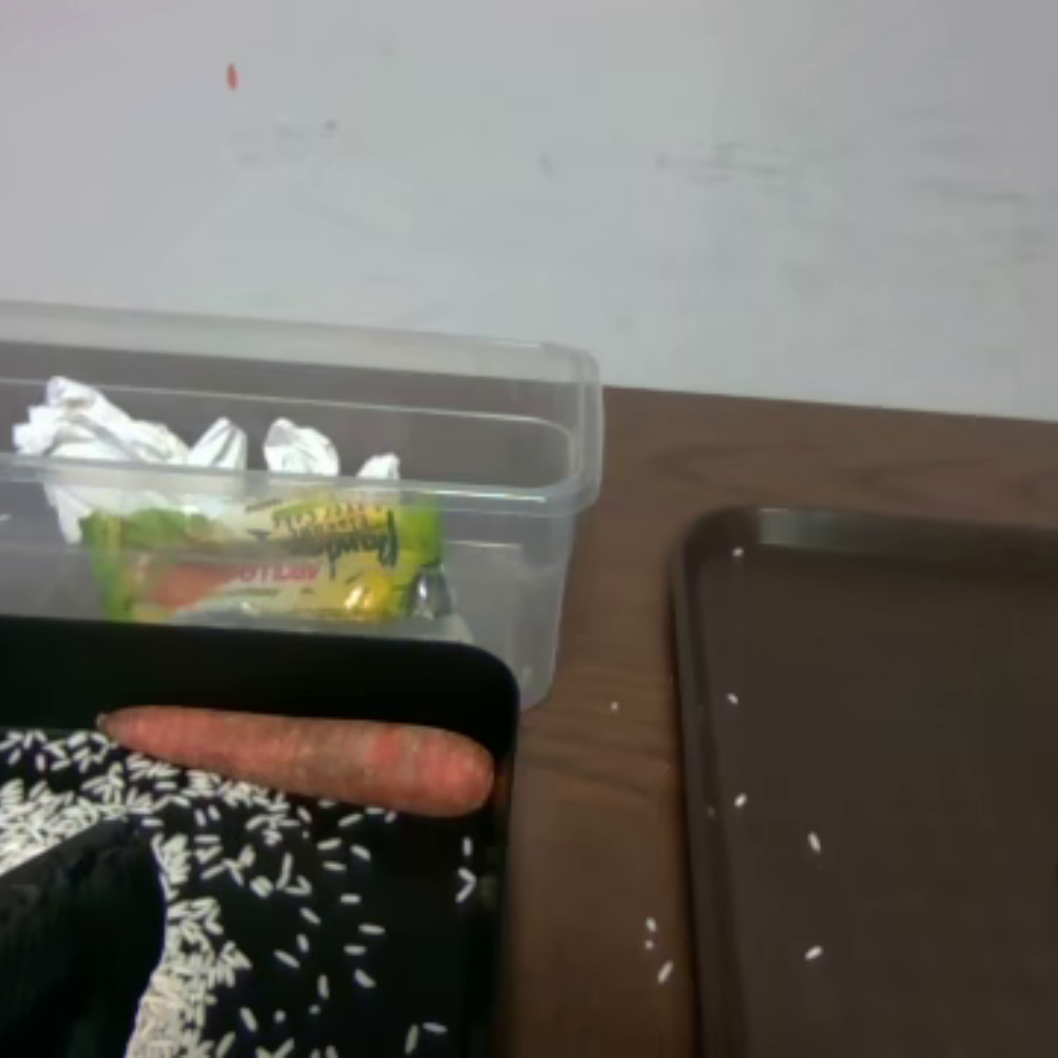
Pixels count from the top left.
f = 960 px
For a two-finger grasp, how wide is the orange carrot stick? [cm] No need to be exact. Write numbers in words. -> Two centimetres
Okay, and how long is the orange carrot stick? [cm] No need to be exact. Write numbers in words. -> Thirteen centimetres
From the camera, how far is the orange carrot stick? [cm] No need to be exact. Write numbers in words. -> Thirty centimetres
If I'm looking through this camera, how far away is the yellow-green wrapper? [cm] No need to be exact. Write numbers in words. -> Thirty-two centimetres
